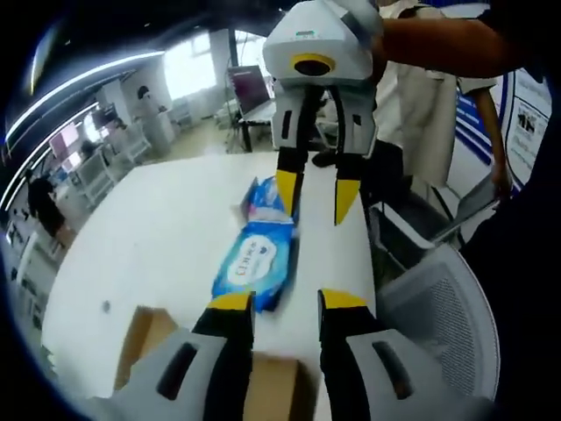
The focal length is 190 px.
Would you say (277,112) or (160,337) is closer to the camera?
(277,112)

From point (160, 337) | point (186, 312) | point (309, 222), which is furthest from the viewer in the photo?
point (309, 222)

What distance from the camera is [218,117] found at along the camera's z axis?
7.016 ft

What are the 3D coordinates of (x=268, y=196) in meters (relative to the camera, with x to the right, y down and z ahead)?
(-0.041, -0.028, 0.408)

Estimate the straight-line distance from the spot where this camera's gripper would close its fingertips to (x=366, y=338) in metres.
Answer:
0.08

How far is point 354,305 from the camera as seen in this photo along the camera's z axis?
8.1 centimetres

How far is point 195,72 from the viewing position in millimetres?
3274

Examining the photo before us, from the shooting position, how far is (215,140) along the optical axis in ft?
9.54

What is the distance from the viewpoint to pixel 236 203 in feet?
1.27

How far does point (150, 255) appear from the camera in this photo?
36.5cm

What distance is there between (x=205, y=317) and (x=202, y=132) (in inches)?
161.98

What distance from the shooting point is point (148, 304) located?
270 mm

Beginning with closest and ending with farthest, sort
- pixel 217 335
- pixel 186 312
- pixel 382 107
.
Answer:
pixel 217 335 → pixel 186 312 → pixel 382 107

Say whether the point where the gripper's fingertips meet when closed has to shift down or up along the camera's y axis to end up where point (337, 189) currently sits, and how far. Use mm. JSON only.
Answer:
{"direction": "up", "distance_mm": 67}

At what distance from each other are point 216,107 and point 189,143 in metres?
1.52

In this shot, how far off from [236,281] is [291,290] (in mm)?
96

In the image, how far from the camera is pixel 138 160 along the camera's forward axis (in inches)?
78.99

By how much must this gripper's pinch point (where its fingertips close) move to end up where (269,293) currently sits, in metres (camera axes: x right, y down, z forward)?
(-0.024, 0.076, 0.131)

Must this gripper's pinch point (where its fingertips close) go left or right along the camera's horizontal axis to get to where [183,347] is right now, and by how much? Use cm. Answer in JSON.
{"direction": "left", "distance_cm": 3.5}

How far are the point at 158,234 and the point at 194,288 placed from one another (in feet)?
0.72

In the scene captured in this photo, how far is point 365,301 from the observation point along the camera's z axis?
0.27 meters

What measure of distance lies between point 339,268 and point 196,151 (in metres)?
3.03

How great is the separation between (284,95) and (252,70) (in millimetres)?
821

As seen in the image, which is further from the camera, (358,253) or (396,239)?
(396,239)

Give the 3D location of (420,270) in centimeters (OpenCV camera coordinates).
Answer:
(19.3, 8.9, 20.6)

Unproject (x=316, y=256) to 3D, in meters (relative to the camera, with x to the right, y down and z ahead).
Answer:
(0.056, 0.092, 0.345)

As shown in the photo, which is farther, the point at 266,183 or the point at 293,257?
the point at 266,183
